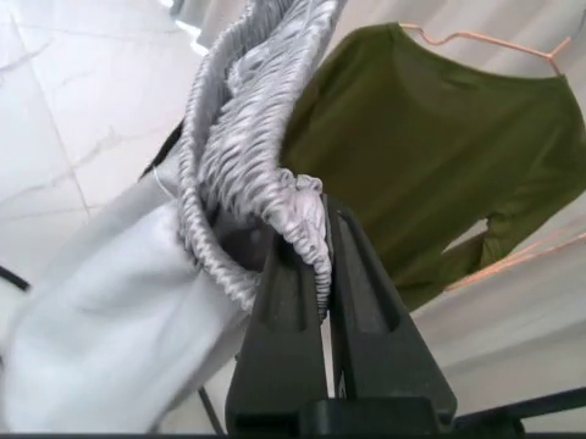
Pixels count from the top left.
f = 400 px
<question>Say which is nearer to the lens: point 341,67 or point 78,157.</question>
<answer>point 341,67</answer>
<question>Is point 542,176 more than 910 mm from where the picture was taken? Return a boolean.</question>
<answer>false</answer>
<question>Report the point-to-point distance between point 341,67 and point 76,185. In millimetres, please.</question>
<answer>about 1021 mm</answer>
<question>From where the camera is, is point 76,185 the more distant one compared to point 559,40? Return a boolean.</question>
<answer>true</answer>
